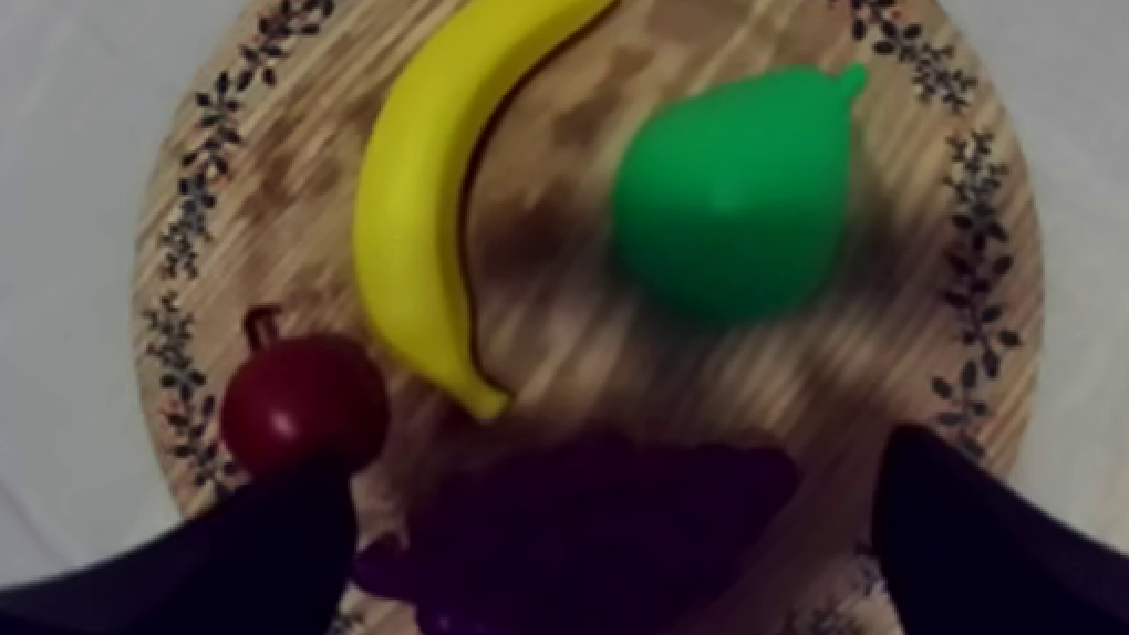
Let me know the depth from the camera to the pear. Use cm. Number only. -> 22.3
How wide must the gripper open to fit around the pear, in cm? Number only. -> 6.6
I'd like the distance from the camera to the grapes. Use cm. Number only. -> 21.9
